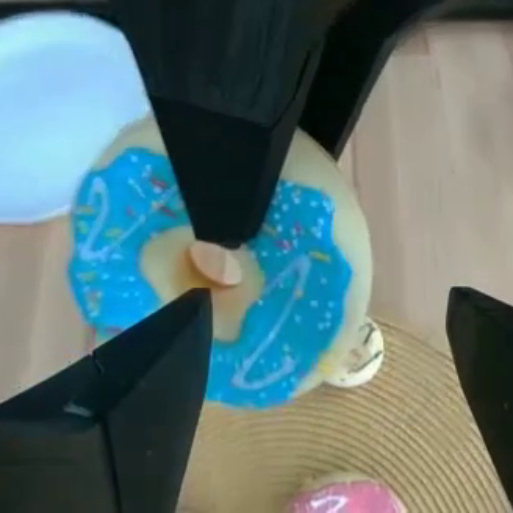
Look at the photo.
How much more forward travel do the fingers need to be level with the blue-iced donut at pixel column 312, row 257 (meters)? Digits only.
0.008
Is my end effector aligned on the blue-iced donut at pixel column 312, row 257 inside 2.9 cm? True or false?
True.
